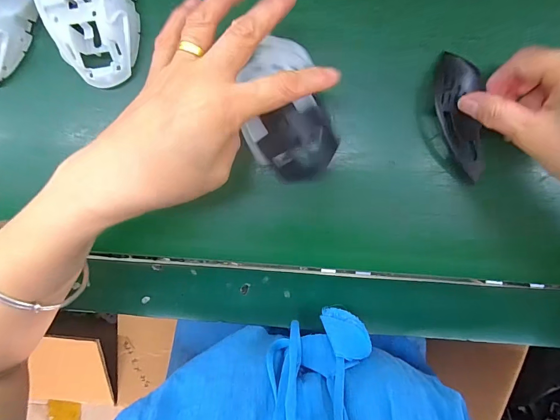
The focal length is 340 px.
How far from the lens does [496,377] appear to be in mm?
430

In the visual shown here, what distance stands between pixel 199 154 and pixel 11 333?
0.171m

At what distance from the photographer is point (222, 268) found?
292 millimetres

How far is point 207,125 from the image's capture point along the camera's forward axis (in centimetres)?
17.8

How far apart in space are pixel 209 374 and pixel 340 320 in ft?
0.342

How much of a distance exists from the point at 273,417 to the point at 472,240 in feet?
0.721

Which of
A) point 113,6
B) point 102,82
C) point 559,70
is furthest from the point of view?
point 102,82

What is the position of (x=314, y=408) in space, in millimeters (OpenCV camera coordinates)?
(21, 122, 209)

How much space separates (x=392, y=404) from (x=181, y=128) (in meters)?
0.201

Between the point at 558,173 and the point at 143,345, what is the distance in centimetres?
67.1

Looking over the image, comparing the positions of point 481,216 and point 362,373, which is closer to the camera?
point 362,373

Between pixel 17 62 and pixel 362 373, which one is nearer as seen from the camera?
pixel 362 373

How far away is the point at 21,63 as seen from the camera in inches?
11.00

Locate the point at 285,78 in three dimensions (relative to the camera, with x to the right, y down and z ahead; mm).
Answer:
(3, -76, 195)

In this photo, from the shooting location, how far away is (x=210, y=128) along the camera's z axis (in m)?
0.179

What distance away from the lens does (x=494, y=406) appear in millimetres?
428

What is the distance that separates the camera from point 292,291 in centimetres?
29.0

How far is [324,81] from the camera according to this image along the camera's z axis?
209 millimetres

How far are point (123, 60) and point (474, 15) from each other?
0.898ft

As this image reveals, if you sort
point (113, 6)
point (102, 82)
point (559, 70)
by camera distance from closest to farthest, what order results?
point (559, 70), point (113, 6), point (102, 82)

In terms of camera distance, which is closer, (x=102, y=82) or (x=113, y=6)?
(x=113, y=6)

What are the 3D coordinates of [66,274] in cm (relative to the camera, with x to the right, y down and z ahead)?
(-13.2, 4.0, 20.9)

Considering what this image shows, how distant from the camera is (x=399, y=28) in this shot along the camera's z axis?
0.892 ft
